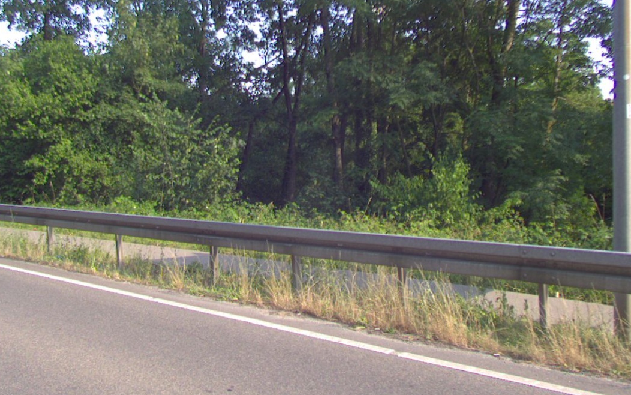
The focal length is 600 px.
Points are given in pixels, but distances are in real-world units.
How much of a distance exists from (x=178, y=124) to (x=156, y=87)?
1336 mm

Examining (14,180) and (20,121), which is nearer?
(20,121)

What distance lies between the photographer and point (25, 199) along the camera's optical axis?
19.3 meters

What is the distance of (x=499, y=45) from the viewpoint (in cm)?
1903

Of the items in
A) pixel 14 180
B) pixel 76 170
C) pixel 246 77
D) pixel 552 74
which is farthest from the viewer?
pixel 246 77

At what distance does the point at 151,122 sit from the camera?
17.5 m

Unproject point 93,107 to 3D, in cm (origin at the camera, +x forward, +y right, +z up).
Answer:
(1816, -702, 276)

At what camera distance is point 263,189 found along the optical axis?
1155 inches

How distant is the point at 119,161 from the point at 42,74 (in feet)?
18.3

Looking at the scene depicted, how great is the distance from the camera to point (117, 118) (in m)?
17.5

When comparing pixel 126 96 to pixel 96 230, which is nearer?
pixel 96 230

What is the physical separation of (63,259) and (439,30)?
45.1 ft

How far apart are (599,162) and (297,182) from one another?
1763cm

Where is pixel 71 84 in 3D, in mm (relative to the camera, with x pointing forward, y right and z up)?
(19012, -8110, 3646)

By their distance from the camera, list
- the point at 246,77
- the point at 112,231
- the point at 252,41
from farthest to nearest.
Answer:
the point at 246,77
the point at 252,41
the point at 112,231

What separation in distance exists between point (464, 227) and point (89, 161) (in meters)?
10.8

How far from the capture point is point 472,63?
20.6 m

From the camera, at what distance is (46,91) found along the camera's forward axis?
809 inches

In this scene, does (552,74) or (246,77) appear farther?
(246,77)

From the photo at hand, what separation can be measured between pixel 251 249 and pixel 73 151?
12097 mm

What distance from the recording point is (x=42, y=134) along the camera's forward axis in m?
17.1

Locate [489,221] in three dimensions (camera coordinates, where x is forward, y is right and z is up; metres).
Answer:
(14.32, 3.94, -0.52)

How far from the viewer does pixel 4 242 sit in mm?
9658
